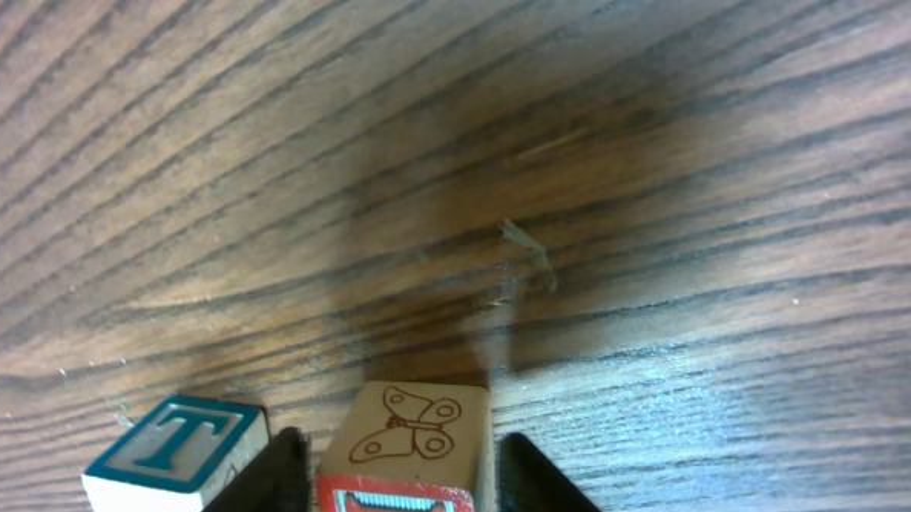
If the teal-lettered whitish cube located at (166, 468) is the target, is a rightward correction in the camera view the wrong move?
yes
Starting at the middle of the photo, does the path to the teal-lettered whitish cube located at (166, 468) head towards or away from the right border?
away from
